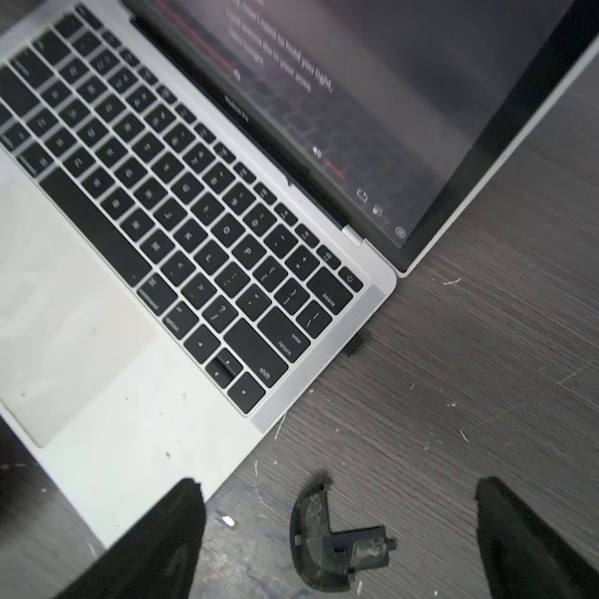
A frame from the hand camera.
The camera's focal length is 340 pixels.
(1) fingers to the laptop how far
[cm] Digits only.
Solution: 20.4
